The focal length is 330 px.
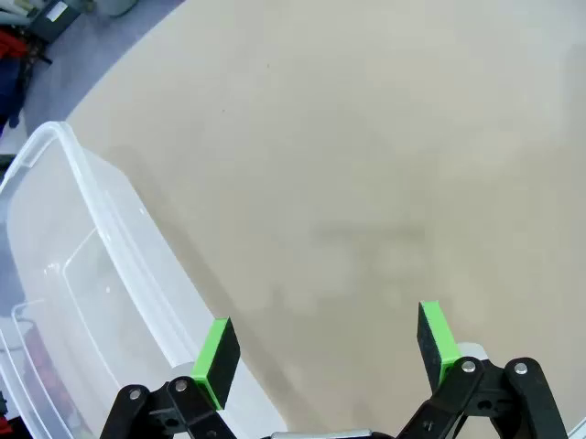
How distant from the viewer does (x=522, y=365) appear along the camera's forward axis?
0.080m

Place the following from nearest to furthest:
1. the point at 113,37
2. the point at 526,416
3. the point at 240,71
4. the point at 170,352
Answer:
1. the point at 526,416
2. the point at 170,352
3. the point at 240,71
4. the point at 113,37

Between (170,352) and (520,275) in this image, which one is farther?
(520,275)

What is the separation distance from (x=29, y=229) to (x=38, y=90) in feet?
6.459

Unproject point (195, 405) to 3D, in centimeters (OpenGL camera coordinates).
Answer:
(-2.9, -5.4, -8.6)

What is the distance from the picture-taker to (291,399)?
0.241 m

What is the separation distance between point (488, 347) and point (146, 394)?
0.235m

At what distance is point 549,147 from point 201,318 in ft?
1.026

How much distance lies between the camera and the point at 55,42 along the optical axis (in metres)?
1.584

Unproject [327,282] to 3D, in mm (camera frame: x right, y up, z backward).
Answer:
(26, -43, -247)

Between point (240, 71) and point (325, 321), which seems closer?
point (325, 321)

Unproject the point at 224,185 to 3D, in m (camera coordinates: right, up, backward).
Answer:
(-0.057, 0.033, -0.275)

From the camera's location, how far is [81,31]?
1512 millimetres

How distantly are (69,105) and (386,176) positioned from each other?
6.089 feet

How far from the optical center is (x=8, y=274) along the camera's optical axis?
341 mm

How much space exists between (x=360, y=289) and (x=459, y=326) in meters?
0.083

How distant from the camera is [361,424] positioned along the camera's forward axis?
8.89 inches

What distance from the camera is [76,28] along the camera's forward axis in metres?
1.534

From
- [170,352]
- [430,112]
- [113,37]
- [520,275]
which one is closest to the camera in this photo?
[170,352]

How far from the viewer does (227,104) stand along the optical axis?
283mm

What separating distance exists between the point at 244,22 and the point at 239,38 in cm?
2.2

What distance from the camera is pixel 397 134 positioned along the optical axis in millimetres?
246

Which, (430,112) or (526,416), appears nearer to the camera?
(526,416)
